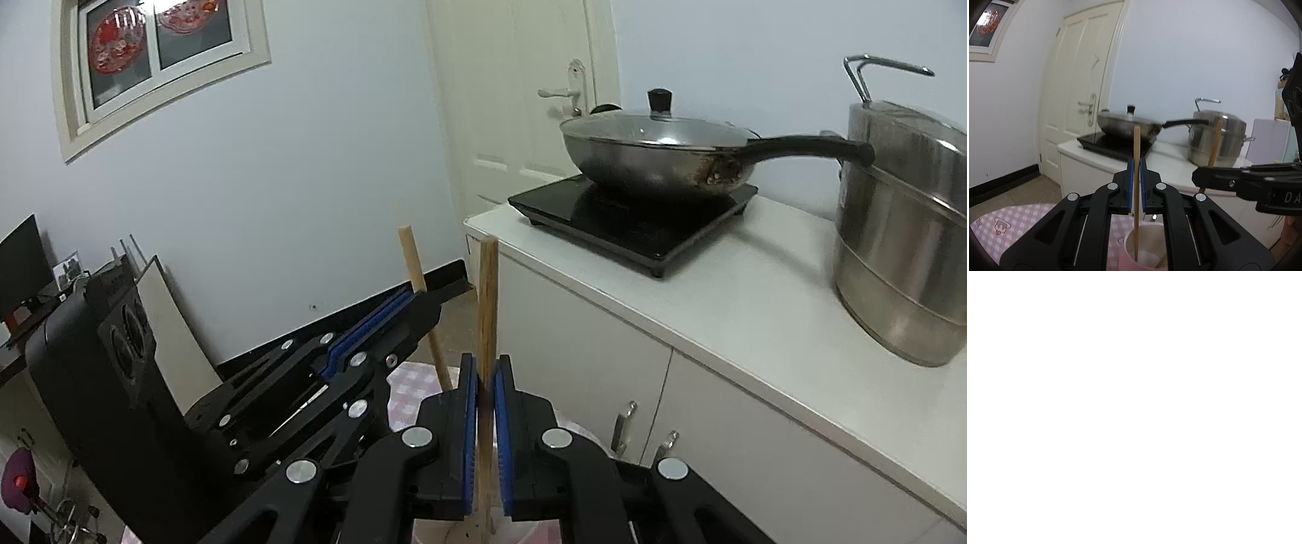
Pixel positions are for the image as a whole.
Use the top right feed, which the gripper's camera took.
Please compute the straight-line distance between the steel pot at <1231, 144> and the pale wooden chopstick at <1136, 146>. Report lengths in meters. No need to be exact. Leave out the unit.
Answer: 0.46
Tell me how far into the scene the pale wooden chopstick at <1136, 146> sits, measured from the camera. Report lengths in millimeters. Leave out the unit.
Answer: 123
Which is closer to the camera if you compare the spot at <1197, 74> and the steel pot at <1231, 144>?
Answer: steel pot at <1231, 144>
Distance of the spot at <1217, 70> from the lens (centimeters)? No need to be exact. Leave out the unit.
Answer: 68
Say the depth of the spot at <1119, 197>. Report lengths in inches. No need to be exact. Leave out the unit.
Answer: 3
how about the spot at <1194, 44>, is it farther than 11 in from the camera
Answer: Yes.
